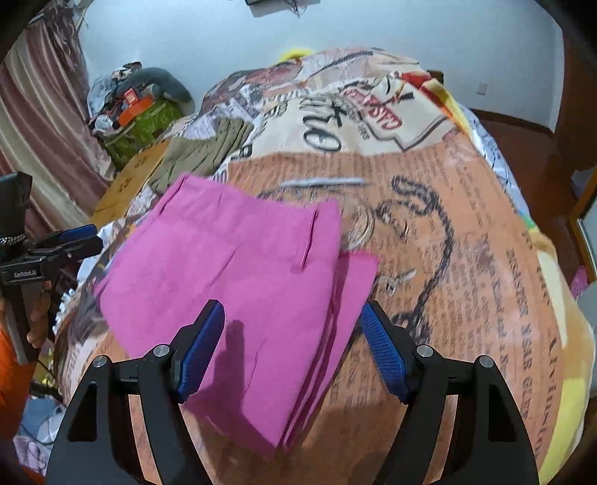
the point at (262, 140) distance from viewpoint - 351 mm
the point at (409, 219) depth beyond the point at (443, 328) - 85 mm
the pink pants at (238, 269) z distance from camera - 146 mm
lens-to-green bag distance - 1174 mm
